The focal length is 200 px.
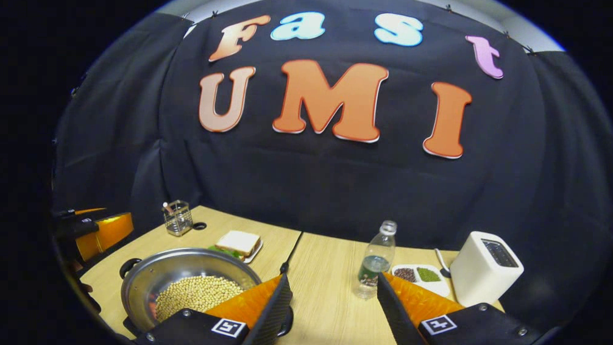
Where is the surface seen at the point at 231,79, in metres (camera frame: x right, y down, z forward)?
(-0.283, -0.389, 0.603)

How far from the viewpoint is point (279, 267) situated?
1.396 feet

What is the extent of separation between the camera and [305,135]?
59.7 centimetres

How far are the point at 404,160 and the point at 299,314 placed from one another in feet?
1.80

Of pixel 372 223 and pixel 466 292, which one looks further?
pixel 372 223

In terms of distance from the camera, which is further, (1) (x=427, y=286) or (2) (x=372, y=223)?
(2) (x=372, y=223)

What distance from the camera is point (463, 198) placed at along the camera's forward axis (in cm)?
51.5

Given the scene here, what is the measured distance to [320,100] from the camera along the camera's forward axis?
1.827 feet

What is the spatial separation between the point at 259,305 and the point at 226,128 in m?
0.68

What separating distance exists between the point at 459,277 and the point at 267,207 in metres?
0.67

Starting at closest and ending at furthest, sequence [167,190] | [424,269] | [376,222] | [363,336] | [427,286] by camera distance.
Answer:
1. [363,336]
2. [427,286]
3. [424,269]
4. [376,222]
5. [167,190]

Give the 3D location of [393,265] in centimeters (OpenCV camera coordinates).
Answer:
(24.2, 29.5, 45.1)

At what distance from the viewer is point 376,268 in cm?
30.3

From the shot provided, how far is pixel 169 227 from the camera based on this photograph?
459 millimetres

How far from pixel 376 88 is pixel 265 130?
0.38 metres

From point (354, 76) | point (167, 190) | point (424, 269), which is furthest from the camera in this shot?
point (167, 190)

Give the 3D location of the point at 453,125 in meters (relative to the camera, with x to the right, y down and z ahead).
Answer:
(0.452, -0.184, 0.472)

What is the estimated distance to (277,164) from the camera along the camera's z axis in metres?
0.64

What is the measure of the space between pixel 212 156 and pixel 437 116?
0.80 m

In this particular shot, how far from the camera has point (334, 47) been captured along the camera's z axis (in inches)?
20.04

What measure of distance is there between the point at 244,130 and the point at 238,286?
1.752 ft

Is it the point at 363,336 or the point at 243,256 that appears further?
the point at 243,256

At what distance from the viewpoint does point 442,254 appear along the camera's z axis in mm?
483
